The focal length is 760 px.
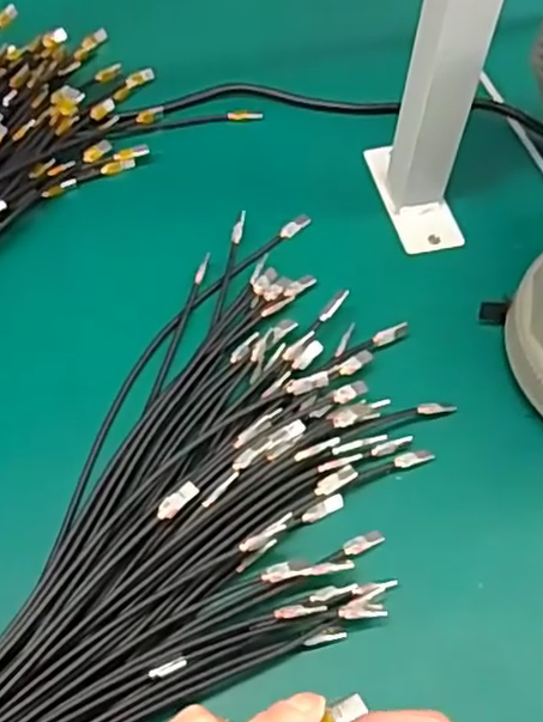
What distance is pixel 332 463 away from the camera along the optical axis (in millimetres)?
396

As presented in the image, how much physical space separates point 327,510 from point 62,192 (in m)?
0.292

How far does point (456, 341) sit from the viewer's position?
18.25 inches

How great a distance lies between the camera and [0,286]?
1.627 feet

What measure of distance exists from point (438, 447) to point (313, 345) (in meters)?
0.091

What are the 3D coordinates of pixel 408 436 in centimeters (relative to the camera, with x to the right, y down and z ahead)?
(7.3, 4.3, 41.6)

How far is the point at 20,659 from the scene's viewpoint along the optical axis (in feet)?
1.066

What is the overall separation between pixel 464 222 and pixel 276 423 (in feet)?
0.690

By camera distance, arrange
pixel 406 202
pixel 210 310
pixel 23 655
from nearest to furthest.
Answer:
1. pixel 23 655
2. pixel 210 310
3. pixel 406 202

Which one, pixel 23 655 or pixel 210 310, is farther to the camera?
pixel 210 310

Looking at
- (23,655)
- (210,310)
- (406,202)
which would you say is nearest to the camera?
(23,655)

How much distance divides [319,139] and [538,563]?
13.11 inches

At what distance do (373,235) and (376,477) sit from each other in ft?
0.588

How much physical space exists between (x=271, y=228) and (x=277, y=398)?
0.144m

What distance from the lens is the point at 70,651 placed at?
331 millimetres

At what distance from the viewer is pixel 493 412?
433 mm

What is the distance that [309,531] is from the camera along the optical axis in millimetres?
386

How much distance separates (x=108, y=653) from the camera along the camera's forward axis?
0.334 m

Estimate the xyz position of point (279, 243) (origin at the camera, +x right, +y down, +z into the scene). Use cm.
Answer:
(0.4, -7.4, 50.6)

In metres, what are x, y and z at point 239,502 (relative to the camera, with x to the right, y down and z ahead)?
(-0.017, 0.072, 0.375)

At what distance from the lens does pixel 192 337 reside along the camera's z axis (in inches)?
17.99
